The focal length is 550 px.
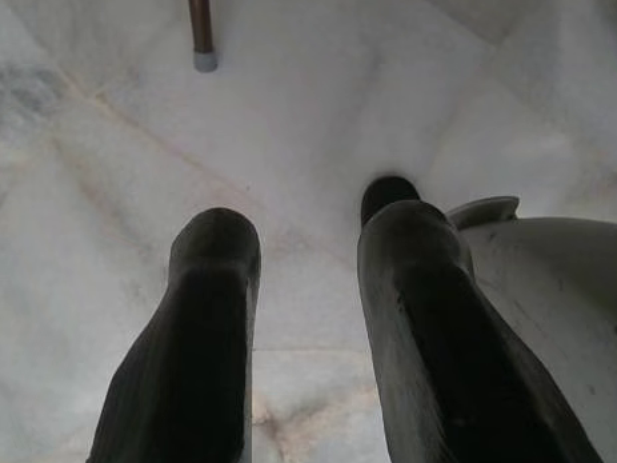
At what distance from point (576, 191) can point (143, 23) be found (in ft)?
1.62

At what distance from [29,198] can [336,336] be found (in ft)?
1.26

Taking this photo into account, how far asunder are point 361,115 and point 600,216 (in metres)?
0.27

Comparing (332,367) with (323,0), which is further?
(332,367)

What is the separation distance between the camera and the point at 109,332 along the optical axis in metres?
0.64

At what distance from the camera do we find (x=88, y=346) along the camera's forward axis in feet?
2.12

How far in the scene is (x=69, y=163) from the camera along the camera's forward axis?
0.61m

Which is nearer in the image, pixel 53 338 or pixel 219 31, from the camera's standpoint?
pixel 219 31

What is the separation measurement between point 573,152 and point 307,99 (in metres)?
0.28

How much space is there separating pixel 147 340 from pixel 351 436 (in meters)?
0.62

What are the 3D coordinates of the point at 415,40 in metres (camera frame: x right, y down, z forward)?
(0.111, -0.198, 0.580)

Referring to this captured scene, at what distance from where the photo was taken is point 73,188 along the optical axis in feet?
2.02

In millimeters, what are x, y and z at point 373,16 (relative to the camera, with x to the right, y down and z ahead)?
(68, -224, 577)

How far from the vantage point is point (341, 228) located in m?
0.61

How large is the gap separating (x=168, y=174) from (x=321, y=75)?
0.20 m

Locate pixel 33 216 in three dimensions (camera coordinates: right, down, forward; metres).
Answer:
(-0.317, -0.017, 0.622)

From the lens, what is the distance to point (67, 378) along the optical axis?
65.4 cm

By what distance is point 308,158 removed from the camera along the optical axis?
23.59 inches

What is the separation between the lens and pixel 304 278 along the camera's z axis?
24.49 inches

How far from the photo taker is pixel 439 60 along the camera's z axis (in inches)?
22.93
